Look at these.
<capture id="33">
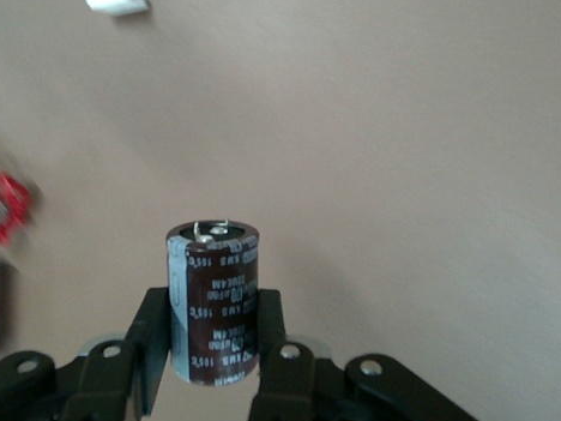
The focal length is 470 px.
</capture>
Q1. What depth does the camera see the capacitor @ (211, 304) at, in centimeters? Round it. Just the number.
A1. 14

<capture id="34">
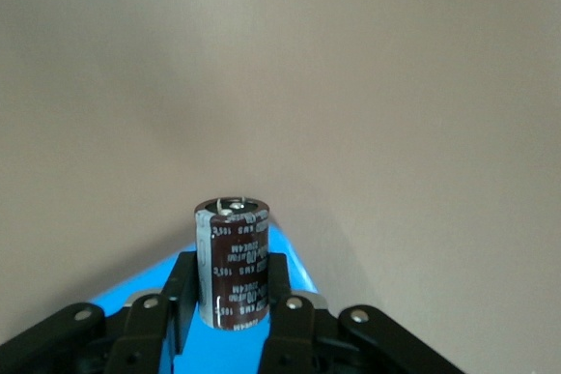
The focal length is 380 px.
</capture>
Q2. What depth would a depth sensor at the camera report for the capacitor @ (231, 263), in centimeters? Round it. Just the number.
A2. 14

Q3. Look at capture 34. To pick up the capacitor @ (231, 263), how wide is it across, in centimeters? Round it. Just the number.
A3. 3

